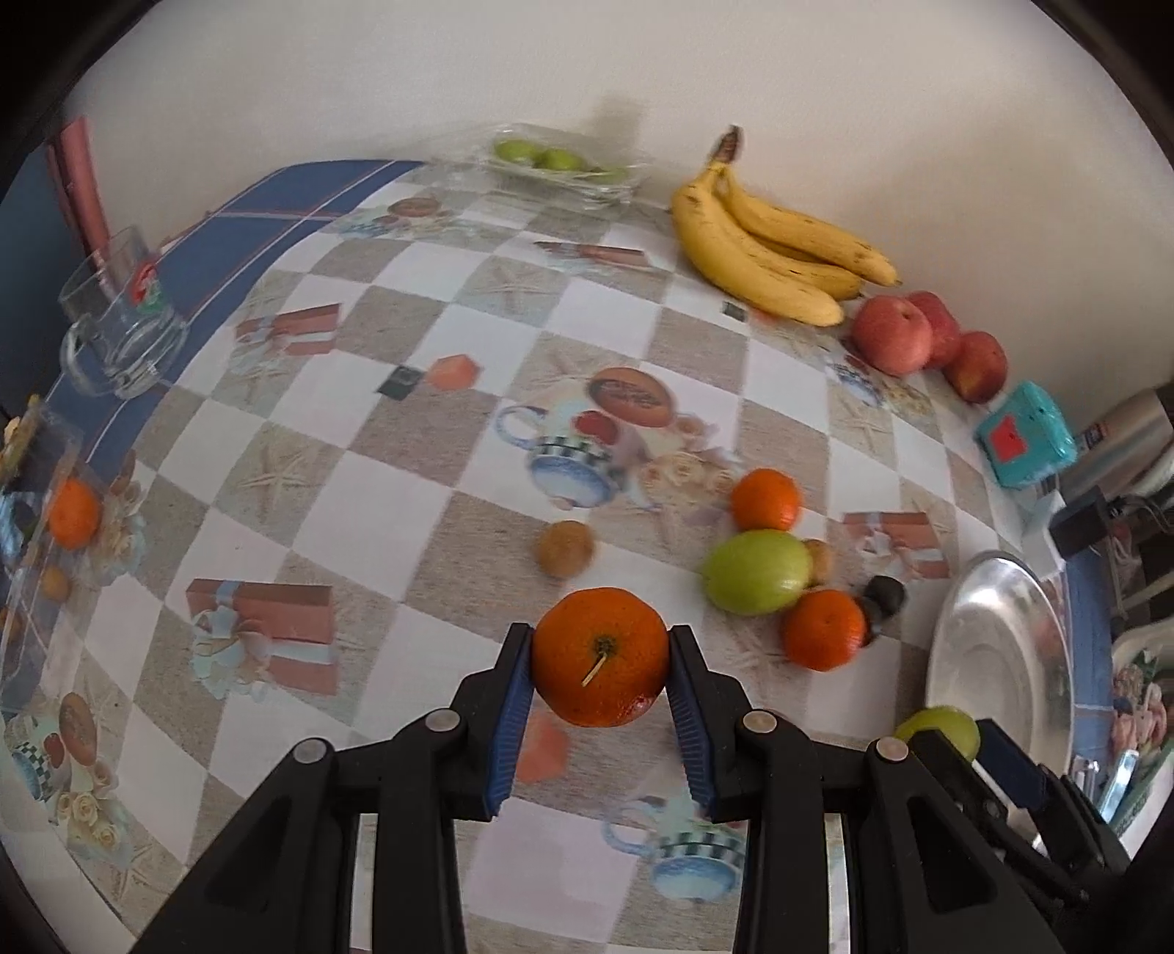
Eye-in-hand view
**Estimate how far the green fruit at (760, 571) lies from the small round brown fruit at (564, 548) in the physical scene. Measure in centimeters. Answer in a sentence.**
The Euclidean distance from the small round brown fruit at (564, 548) to the green fruit at (760, 571) measures 8.3 cm.

**the small round brown fruit at (564, 548) or the orange fruit at (601, 643) nearer to camera
Answer in a sentence.**
In the depth comparison of the small round brown fruit at (564, 548) and the orange fruit at (601, 643), the closer one is the orange fruit.

**Check whether the width of the small round brown fruit at (564, 548) is under 4 cm. Yes or no?**
yes

**Give your best guess for how wide the orange fruit at (601, 643) is. Measure in centimeters. Answer in a sentence.**
Measured across, the orange fruit at (601, 643) comes to 3.2 cm.

